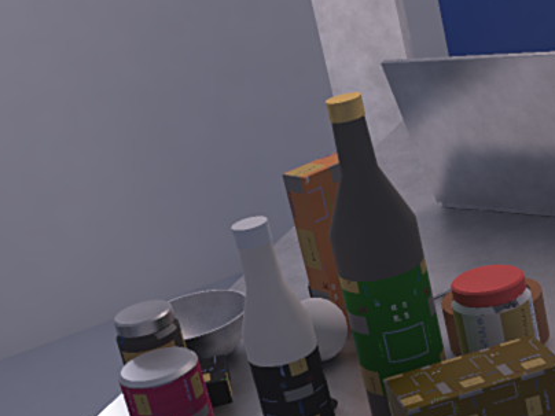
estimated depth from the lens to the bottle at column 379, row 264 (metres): 1.0
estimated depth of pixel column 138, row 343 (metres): 1.1
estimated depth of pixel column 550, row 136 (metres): 1.4
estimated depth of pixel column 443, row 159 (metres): 1.5
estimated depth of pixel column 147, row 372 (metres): 1.0
